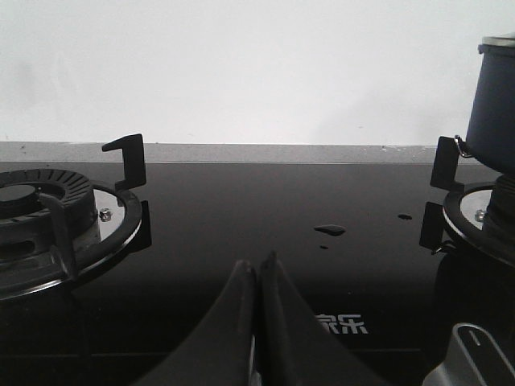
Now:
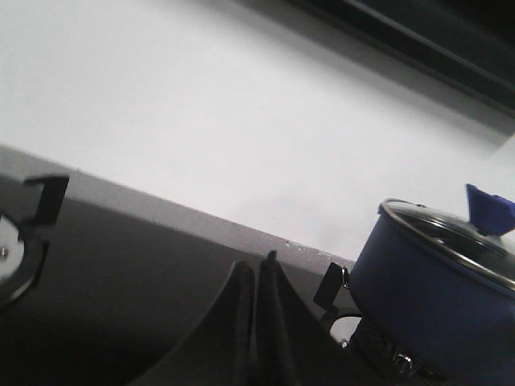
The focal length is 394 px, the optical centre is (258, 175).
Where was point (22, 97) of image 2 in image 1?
[83, 89]
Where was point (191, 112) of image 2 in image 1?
[239, 44]
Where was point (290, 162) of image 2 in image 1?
[359, 59]
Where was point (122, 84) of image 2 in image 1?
[164, 40]
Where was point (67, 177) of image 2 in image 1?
[139, 134]
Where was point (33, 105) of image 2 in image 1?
[96, 93]
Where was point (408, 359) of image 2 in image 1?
out of view
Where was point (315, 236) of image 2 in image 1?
[412, 133]
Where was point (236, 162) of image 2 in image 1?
[301, 81]
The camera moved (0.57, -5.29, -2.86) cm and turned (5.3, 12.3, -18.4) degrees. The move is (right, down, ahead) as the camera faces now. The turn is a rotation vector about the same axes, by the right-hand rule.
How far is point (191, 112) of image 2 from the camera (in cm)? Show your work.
In image 1: (239, 44)
Lens distortion: small
Corrected for the turn = (239, 44) rotated by (-5.3, -12.3, 18.4) degrees = (192, 68)
Shift in y = 68 - 112 = -44 px
Pixels from centre = 68 - 175 = -107 px
Depth = (focal length * move down - pixels from centre * move ahead) / shift = (394 * (-5.29) - (-107) * (-2.86)) / (-44) = (-2084.26 - 306.02) / (-44) = -2390.28 / (-44) = 54.3 cm
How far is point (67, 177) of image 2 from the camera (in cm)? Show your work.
In image 1: (139, 134)
Lens distortion: small
Corrected for the turn = (139, 134) rotated by (-5.3, -12.3, 18.4) degrees = (57, 116)
Shift in y = 116 - 177 = -61 px
Pixels from centre = 116 - 175 = -59 px
Depth = (focal length * move down - pixels from centre * move ahead) / shift = (394 * (-5.29) - (-59) * (-2.86)) / (-61) = (-2084.26 - 168.74) / (-61) = -2253 / (-61) = 36.9 cm
